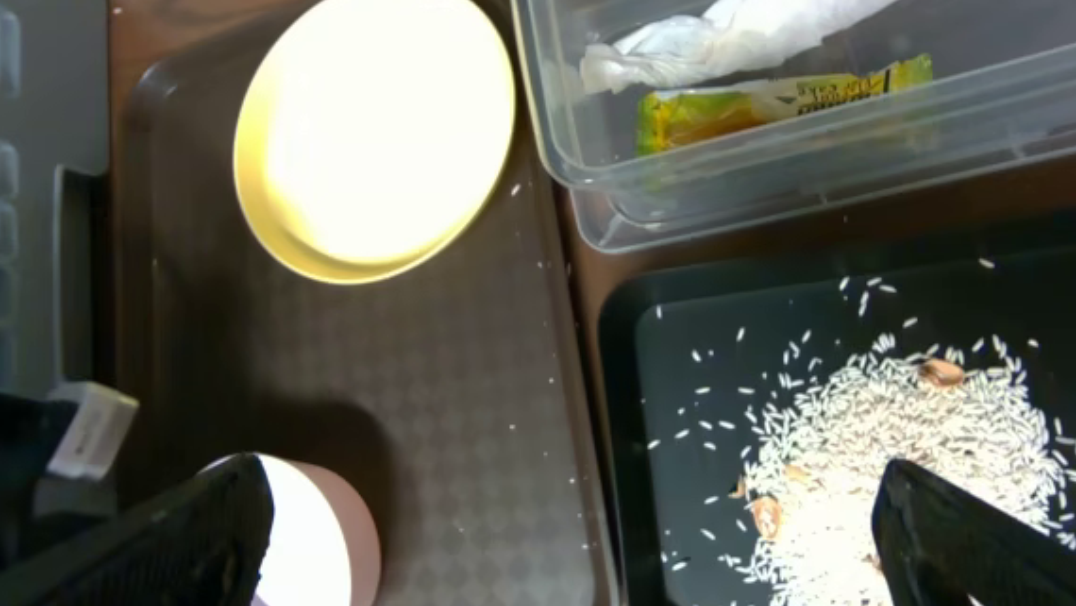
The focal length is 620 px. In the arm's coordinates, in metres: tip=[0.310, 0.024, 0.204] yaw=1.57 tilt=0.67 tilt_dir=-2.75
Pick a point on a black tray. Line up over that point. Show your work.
Black tray: at (1054, 289)
Spot straight below the gripper: (693, 439)
Offset right in the image: about 0.154 m
Offset up in the image: about 0.065 m
Image right, in the arm's axes = (cos(yaw), sin(yaw)) = (cos(1.57), sin(1.57)) = (0.001, 1.000)
Image up, in the arm's axes = (-sin(yaw), cos(yaw)) = (-1.000, 0.001)
Move = offset right * image right + offset up * image up = 0.154 * (0.001, 1.000) + 0.065 * (-1.000, 0.001) = (-0.065, 0.154) m
Goal = tip + move = (0.310, 0.024) + (-0.065, 0.154) = (0.245, 0.178) m
Distance to move = sqrt((-0.065)^2 + 0.154^2) = 0.167 m
Lined up before the move (within 0.02 m)? 0.167 >= 0.02, so no
